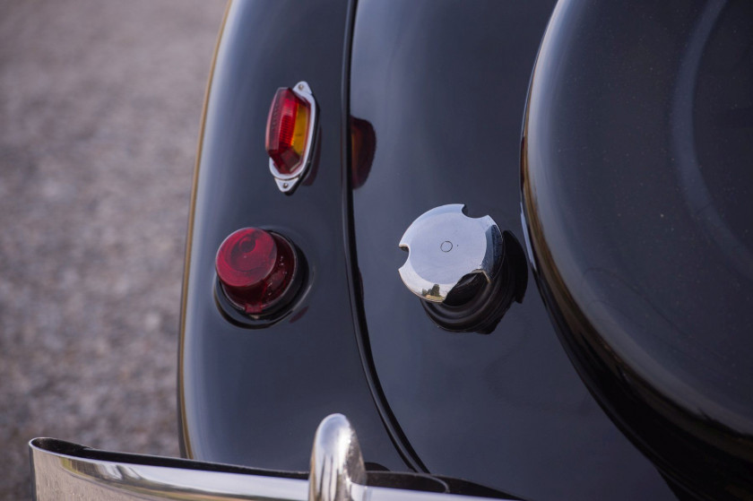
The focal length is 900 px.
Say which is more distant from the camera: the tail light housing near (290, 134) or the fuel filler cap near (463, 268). the tail light housing
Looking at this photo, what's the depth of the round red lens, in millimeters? 659 mm
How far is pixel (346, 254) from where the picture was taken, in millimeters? 669 mm
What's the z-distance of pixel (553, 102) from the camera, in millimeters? 570 mm
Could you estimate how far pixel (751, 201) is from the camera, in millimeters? 523 mm
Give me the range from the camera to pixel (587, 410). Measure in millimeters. 560 mm
